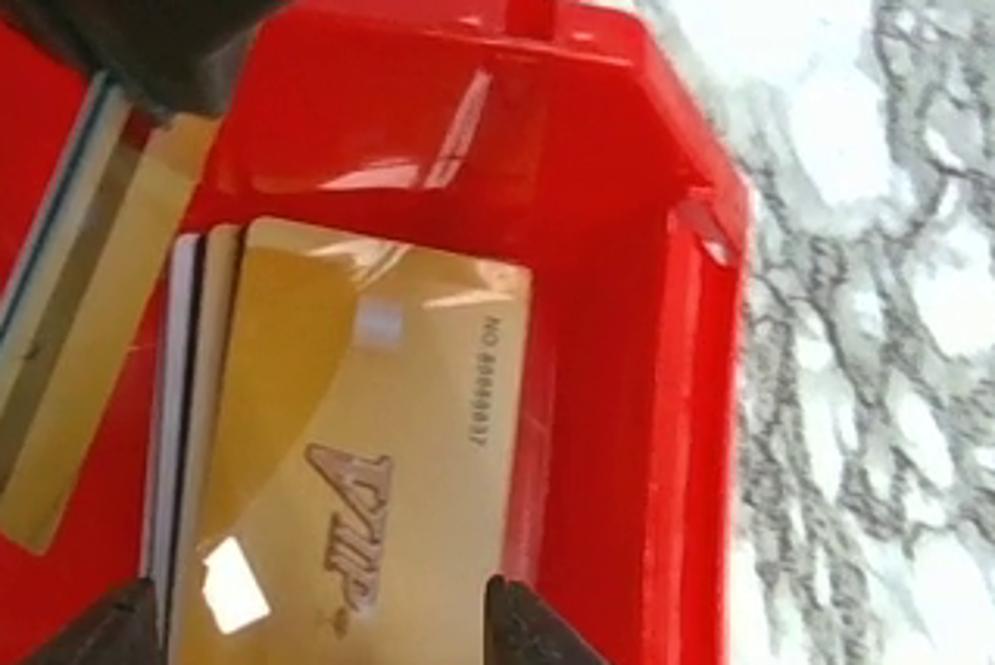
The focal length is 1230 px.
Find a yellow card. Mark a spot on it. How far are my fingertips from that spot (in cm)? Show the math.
Where the fingertips would meet: pixel (317, 613), depth: about 14.9 cm
Yellow card: pixel (350, 519), depth: about 21.9 cm
Ahead = object depth - fingertip depth = 21.9 - 14.9 = 7.0 cm
Right of the fingertips: about 0.3 cm
Down from the fingertips: about -0.7 cm
Total distance = sqrt(ahead^2 + right^2 + down^2) = sqrt(7.0^2 + 0.3^2 + (-0.7)^2) = 7.0 cm
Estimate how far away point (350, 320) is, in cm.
22.5
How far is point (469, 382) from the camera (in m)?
0.227
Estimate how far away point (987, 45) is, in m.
0.278
